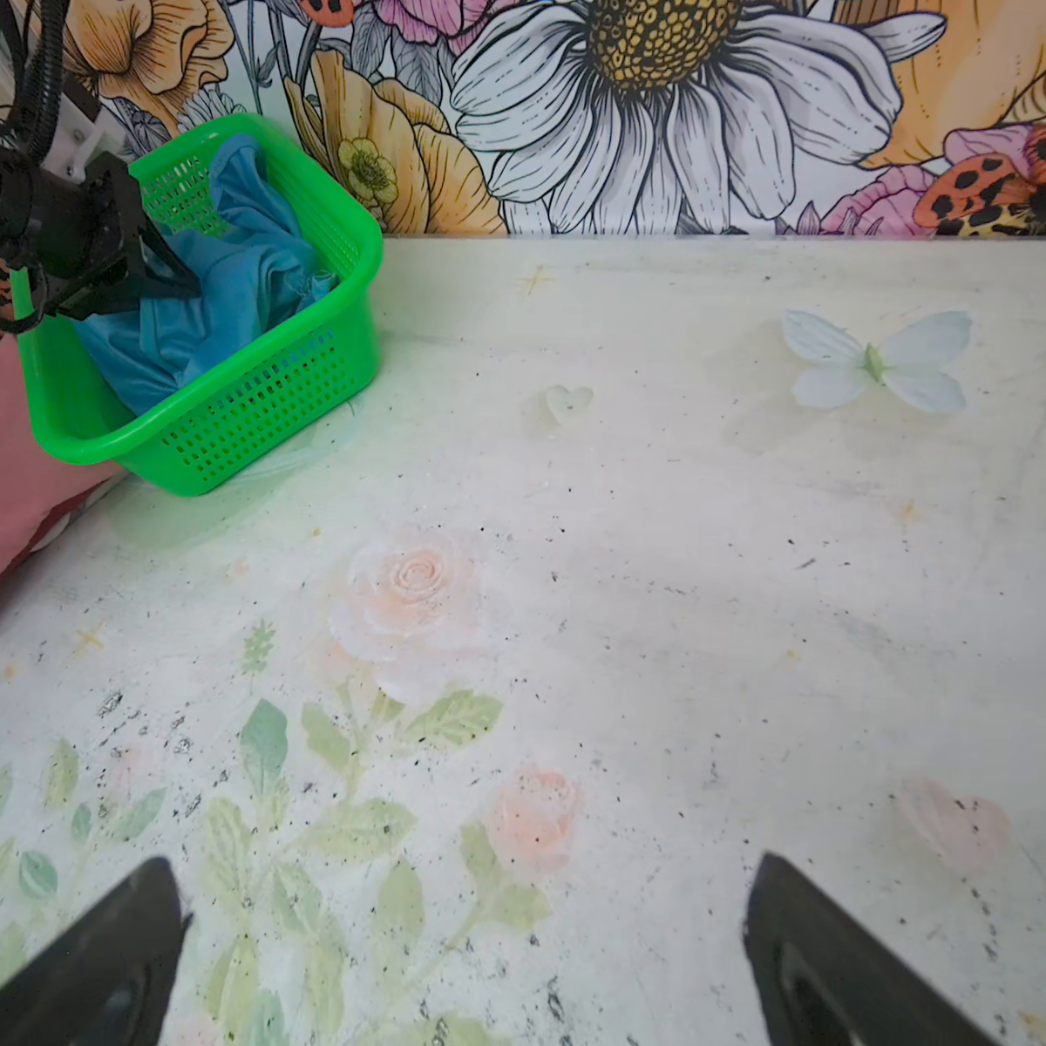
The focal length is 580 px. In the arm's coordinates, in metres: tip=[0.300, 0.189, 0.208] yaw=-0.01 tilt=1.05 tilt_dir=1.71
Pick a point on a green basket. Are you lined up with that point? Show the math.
Green basket: at (276, 399)
Going straight down, the gripper lands at: (577, 927)
Error right in the picture ≈ -0.174 m
Error up in the picture ≈ 0.304 m
Picture right, in the arm's axes = (cos(yaw), sin(yaw)) = (cos(-0.01), sin(-0.01)) = (1.000, -0.010)
Picture up, in the arm's axes = (-sin(yaw), cos(yaw)) = (0.010, 1.000)
Move = error right · picture right + error up · picture up = -0.174 · (1.000, -0.010) + 0.304 · (0.010, 1.000) = (-0.171, 0.306) m
Goal = tip + move = (0.300, 0.189) + (-0.171, 0.306) = (0.129, 0.495) m
Length of the move = √((-0.171)² + 0.306²) = 0.351 m
Lined up (within 0.02 m)? 0.351 ≥ 0.02, so no
